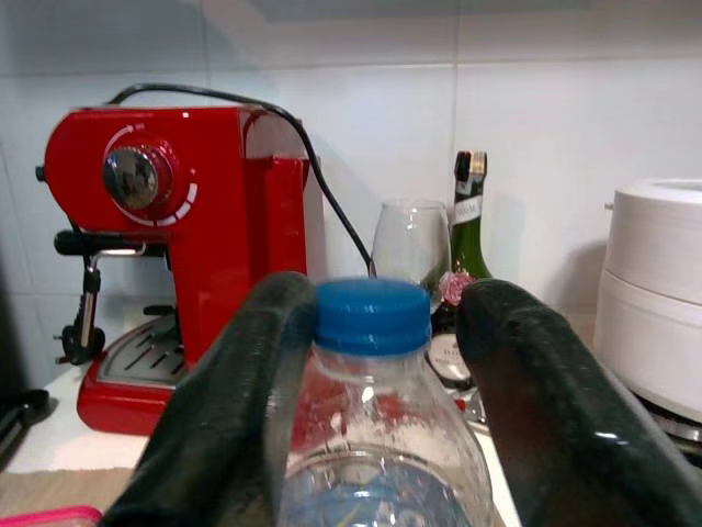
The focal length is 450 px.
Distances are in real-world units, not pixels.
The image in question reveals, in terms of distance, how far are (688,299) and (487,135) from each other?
0.29 m

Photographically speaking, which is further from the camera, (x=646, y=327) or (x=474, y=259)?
(x=474, y=259)

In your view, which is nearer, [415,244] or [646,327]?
[646,327]

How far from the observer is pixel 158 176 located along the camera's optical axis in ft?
1.05

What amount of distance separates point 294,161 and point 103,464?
29.9cm

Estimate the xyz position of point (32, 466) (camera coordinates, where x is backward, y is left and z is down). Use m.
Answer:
(-0.366, 0.263, 0.171)

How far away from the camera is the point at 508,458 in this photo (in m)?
0.07

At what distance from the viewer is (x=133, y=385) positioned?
1.347 feet

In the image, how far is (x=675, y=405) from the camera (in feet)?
1.09

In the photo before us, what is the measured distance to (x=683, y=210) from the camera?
1.007ft

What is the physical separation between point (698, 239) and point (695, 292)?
0.119 ft

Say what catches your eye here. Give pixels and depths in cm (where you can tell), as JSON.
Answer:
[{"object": "green bottle", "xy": [470, 221], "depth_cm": 44.7}, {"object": "wine glass", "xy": [412, 248]}]

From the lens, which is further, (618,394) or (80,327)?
(80,327)

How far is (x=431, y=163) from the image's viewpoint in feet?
1.76

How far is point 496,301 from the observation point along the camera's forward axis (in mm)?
82

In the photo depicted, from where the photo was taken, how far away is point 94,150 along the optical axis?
0.34 m

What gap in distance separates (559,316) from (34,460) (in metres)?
0.45

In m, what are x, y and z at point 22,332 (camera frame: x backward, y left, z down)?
(-0.617, 0.458, 0.103)
